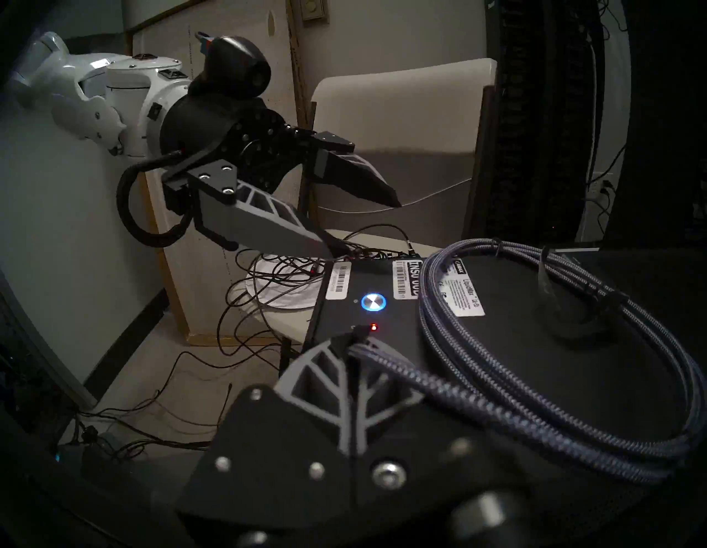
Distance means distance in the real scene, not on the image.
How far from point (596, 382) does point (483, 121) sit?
539 mm

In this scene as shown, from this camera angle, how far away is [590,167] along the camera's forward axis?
0.775 metres

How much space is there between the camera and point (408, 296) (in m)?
0.193

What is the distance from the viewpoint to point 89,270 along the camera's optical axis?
0.876 meters

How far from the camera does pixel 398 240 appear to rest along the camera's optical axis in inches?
29.15

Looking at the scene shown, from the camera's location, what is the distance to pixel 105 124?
0.197 m

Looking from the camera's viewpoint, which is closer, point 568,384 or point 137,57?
point 568,384

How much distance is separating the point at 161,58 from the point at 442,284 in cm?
32.2

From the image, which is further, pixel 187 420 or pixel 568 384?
pixel 187 420

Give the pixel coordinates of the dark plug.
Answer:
(353,335)

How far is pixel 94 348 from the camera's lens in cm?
87.9

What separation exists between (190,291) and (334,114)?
873mm

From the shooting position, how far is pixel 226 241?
0.507 feet

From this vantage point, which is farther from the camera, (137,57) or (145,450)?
(145,450)

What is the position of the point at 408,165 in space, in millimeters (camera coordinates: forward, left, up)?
(971, -215, 377)

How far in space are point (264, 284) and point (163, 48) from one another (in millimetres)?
903

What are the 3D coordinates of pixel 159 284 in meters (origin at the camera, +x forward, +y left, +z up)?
(1.269, 0.961, -0.086)

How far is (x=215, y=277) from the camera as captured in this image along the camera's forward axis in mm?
1014
